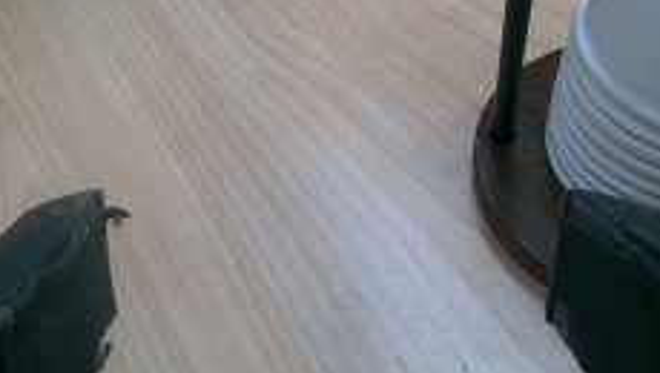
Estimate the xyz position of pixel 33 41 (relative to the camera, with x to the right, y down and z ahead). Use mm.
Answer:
(-140, -68, 284)

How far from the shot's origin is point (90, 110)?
25.2 cm

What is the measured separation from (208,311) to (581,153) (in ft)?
0.39

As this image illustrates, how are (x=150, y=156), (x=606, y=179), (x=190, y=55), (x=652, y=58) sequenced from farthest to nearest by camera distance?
(x=190, y=55) > (x=150, y=156) > (x=606, y=179) > (x=652, y=58)

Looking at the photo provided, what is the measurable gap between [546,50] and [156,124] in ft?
0.51

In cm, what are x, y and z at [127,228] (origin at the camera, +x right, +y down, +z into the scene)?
(-7.2, 1.5, 21.5)

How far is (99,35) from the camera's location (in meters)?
0.28

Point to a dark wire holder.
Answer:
(520, 196)

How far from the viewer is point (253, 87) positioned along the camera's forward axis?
250 mm

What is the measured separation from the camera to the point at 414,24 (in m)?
0.26

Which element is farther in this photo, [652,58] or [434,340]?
[434,340]

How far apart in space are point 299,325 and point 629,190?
9.8cm

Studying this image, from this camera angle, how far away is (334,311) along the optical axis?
0.19 meters

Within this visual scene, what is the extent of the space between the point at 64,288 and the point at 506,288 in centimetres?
14.2

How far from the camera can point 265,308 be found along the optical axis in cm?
19.2

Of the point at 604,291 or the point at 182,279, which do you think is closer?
the point at 604,291

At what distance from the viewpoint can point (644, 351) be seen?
0.08 metres

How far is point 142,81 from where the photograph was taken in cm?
25.9
